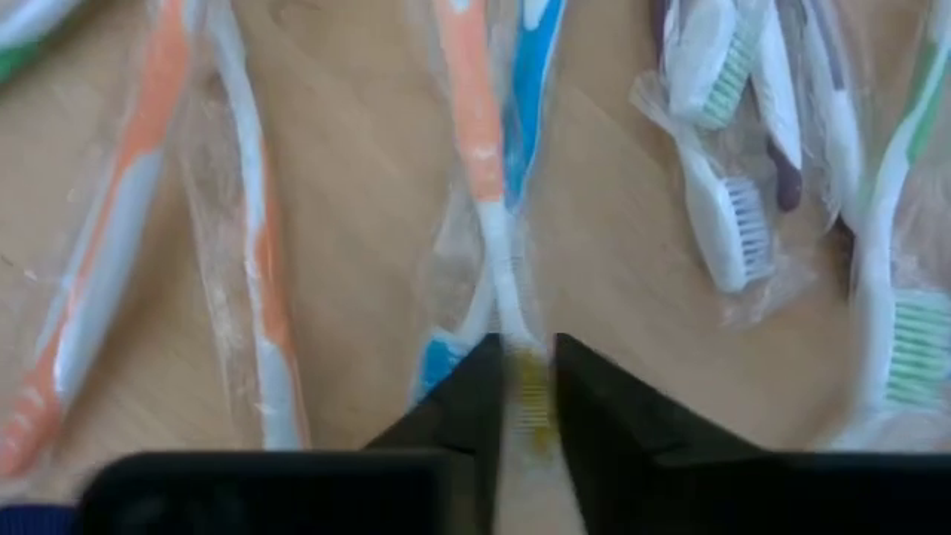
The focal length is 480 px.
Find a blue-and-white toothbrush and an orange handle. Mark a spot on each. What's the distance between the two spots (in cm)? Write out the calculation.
Blue-and-white toothbrush: at (450, 344), depth: about 11.8 cm
Orange handle: at (477, 89), depth: about 11.7 cm
Difference in the image plane: about 6.2 cm
Depth difference = 11.8 - 11.7 = 0.1 cm
Straight-line distance = sqrt(difference in the image plane^2 + depth difference^2) = sqrt(6.2^2 + 0.1^2) = 6.2 cm
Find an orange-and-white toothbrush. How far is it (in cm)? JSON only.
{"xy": [83, 305], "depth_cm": 10.7}
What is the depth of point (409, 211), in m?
0.128
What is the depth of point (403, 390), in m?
0.123
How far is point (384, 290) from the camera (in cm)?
12.5
